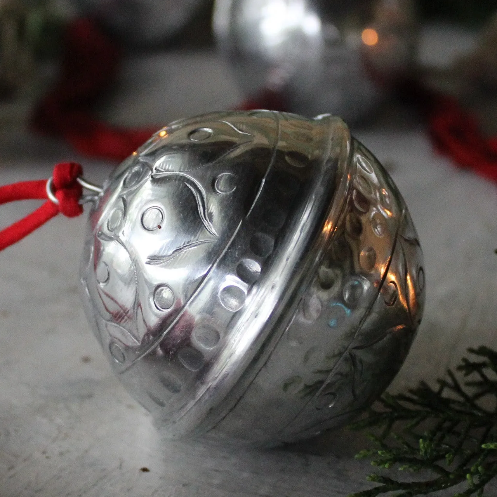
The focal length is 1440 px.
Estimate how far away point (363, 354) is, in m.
0.284
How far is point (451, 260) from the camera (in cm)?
40.6
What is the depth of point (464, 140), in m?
0.488
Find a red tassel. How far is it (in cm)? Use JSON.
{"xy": [480, 148], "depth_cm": 47.8}
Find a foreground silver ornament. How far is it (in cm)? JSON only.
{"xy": [252, 275], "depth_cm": 27.6}
